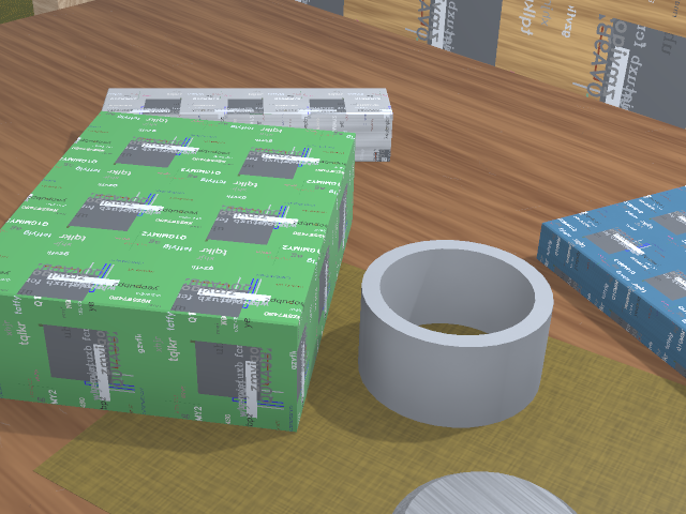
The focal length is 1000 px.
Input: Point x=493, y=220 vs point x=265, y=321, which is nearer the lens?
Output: point x=265, y=321
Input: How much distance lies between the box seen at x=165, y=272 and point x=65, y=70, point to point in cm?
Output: 43.3 cm
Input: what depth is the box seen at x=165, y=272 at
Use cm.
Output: 46.9 cm
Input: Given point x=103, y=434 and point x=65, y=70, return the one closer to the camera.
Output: point x=103, y=434
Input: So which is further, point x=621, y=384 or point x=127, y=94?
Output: point x=127, y=94
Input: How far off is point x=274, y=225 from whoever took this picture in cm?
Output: 50.9 cm
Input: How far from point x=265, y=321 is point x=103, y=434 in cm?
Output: 9.8 cm
